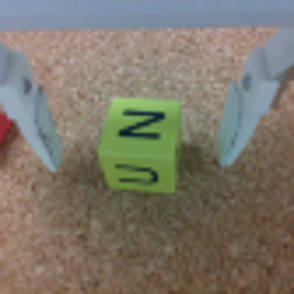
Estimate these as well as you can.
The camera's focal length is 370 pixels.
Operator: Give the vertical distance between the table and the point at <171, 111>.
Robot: approximately 3.6 cm
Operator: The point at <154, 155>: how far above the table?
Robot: approximately 3.6 cm
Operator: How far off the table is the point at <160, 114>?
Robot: approximately 3.6 cm
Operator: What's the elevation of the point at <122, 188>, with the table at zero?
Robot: approximately 0.0 cm
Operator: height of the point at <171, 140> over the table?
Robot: approximately 3.6 cm
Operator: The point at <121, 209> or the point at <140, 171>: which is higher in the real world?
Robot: the point at <140, 171>
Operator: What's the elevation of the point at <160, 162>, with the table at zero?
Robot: approximately 3.2 cm
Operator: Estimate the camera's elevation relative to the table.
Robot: approximately 16.9 cm
